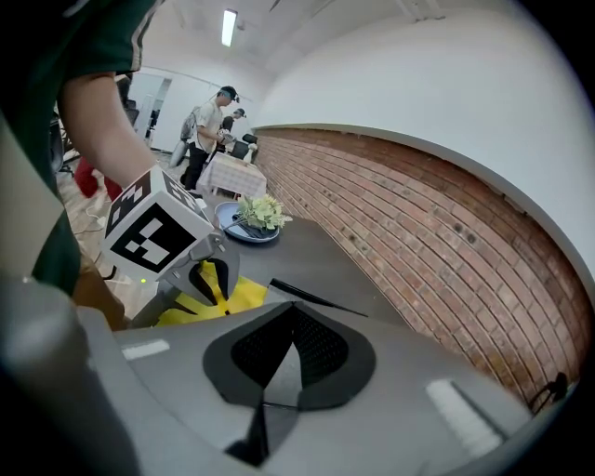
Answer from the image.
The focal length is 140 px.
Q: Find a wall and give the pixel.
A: <419, 223>
